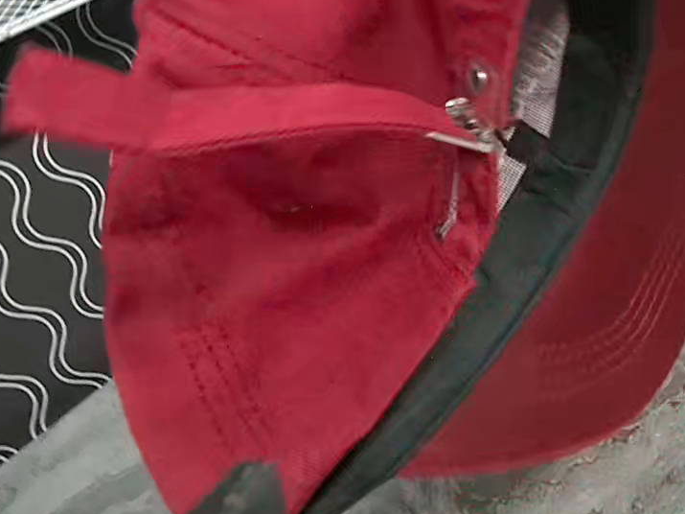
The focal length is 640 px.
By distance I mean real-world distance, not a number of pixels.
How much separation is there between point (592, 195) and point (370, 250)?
0.225ft

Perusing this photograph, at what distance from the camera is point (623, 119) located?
16.1cm

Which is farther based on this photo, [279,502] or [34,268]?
[34,268]

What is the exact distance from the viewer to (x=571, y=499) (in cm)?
39.6

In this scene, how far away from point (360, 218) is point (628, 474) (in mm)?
284

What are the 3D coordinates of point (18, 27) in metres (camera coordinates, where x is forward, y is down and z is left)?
(0.462, -0.141, 0.197)

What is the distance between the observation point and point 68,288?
0.67 metres

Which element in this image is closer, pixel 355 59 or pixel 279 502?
pixel 279 502

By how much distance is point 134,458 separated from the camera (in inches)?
23.50

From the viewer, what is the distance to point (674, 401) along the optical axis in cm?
40.0

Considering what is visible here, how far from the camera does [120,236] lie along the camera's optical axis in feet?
0.74

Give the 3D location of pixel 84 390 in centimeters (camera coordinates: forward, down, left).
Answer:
(71.0, 10.5, 22.0)

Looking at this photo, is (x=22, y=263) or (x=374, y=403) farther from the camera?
(x=22, y=263)

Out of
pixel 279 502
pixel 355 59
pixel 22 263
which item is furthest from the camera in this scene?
pixel 22 263

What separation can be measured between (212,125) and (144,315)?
0.265 ft

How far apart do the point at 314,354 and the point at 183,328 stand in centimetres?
4.2

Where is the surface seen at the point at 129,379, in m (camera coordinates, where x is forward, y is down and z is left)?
(0.229, 0.032, 0.060)

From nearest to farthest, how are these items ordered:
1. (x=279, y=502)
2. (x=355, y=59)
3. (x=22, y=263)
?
(x=279, y=502) → (x=355, y=59) → (x=22, y=263)

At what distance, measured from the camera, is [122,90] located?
173 millimetres

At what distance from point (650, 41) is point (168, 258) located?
157mm

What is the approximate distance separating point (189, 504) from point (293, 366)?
0.05m

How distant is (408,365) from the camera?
0.19 m

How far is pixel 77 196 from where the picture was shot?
65.0 centimetres
